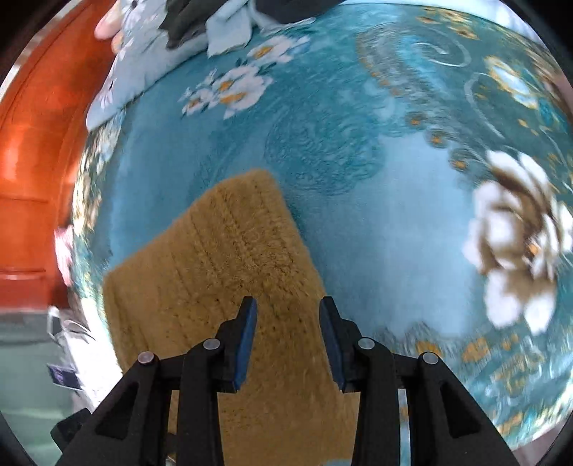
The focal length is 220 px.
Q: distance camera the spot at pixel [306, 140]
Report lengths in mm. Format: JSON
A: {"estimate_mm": 188}
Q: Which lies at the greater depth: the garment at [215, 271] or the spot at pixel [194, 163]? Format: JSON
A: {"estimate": "spot at pixel [194, 163]"}
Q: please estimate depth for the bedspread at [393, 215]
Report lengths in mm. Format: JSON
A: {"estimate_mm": 155}
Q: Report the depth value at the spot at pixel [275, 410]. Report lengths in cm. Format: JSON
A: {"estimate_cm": 13.6}
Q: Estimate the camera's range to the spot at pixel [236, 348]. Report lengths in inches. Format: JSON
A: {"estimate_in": 2.9}
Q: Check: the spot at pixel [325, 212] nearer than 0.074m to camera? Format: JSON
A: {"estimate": false}
